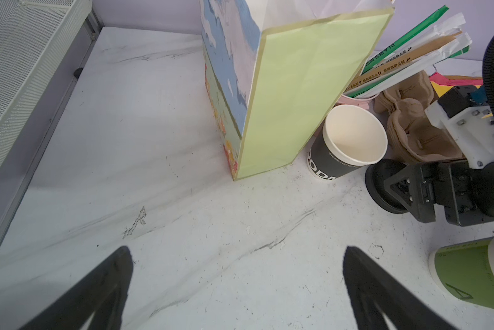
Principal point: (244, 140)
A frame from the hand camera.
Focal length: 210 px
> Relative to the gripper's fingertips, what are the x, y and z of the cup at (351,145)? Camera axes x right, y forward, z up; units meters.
(0.178, 0.243, 0.042)
